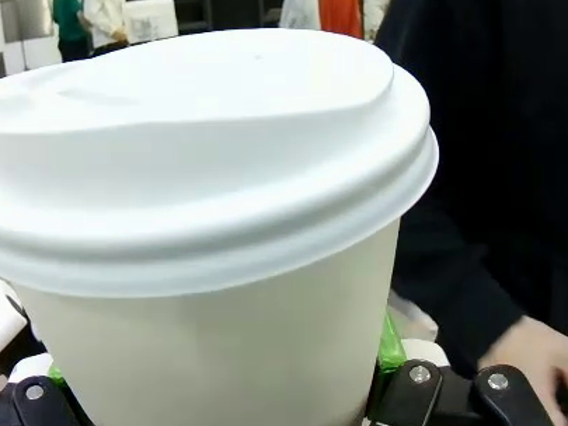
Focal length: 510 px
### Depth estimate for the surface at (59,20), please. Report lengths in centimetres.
410.1 cm

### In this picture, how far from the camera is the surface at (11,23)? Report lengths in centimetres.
515.8 cm

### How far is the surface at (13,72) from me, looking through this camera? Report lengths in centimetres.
531.8 cm

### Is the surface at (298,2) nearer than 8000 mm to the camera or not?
yep

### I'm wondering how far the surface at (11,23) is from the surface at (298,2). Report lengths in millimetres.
3780 mm

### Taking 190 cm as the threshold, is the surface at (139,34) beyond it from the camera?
yep

